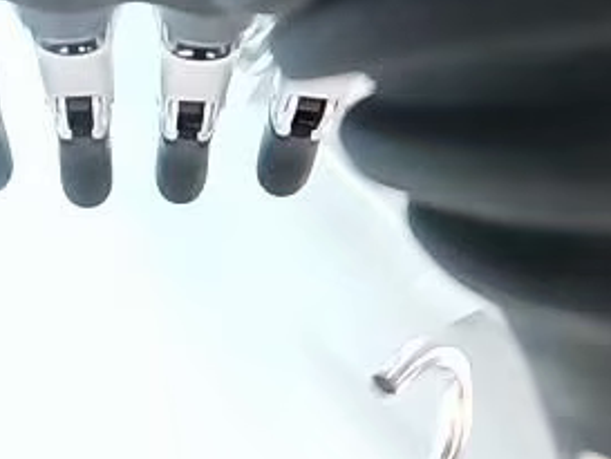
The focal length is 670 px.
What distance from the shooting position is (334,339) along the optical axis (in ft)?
2.629

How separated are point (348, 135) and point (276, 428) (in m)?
0.676

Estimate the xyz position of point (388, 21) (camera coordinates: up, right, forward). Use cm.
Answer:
(1.9, 0.7, 6.2)

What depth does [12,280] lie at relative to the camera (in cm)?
66.6

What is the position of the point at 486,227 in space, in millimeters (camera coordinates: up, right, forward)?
(0, 18, 74)

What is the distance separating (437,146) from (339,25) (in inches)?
0.58

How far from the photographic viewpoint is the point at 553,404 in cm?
9.6

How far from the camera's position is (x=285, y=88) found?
12.9 cm

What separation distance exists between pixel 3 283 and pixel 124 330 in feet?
0.443

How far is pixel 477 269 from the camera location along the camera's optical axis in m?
0.079

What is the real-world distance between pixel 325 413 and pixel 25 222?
38.0cm

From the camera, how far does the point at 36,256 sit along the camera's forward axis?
684mm

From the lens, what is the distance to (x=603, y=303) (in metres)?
0.067

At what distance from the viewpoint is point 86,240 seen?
70.9cm

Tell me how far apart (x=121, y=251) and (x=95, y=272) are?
1.47 inches

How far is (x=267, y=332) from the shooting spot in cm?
76.0

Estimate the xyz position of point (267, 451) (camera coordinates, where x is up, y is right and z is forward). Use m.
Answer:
(-0.222, -0.041, 0.704)

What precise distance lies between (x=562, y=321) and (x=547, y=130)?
1.03 inches
